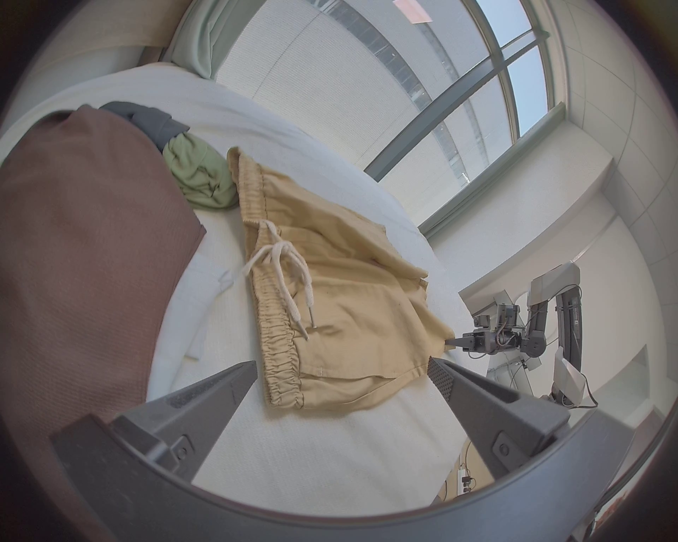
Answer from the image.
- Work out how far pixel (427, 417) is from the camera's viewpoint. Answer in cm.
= 22.0
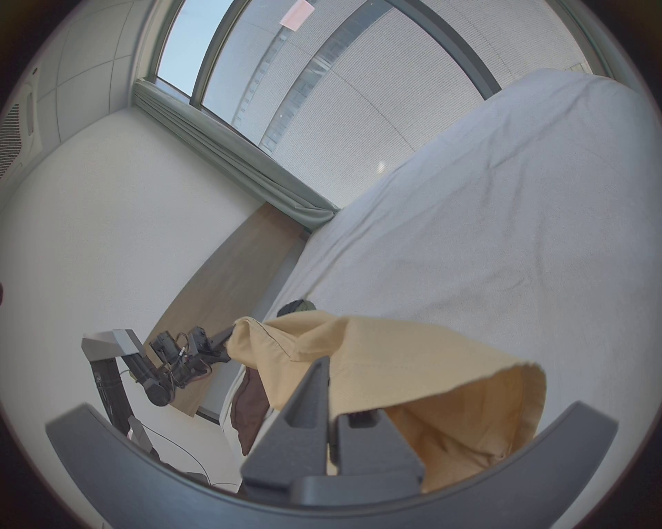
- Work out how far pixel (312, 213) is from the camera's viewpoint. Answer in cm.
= 130.5
